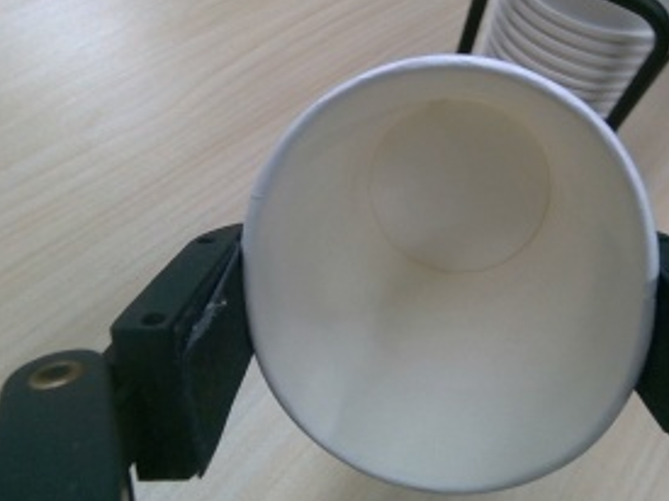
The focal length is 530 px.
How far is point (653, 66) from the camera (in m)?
0.173
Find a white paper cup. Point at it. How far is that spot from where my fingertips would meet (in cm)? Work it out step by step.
Where the fingertips would meet: at (422, 258), depth ≈ 11.4 cm
White paper cup: at (451, 237), depth ≈ 12.7 cm
Forward = object depth − fingertip depth = 12.7 − 11.4 = 1.3 cm
Right of the fingertips ≈ 0.8 cm
Down from the fingertips ≈ -0.4 cm
Total distance = √(forward² + right² + down²) = √(1.3² + 0.8² + (-0.4)²) = 1.6 cm
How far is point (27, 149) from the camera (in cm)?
25.0
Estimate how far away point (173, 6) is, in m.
0.323
